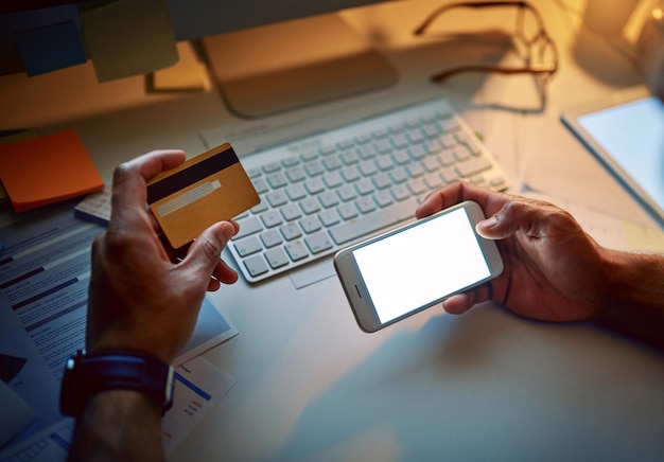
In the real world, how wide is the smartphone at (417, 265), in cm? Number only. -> 7.5
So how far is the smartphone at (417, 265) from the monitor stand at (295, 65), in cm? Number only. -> 32.2
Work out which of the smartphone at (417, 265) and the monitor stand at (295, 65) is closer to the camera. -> smartphone
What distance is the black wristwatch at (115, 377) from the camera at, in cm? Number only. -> 67.5
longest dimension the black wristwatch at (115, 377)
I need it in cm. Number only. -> 8.5
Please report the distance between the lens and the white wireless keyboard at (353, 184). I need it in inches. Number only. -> 34.3
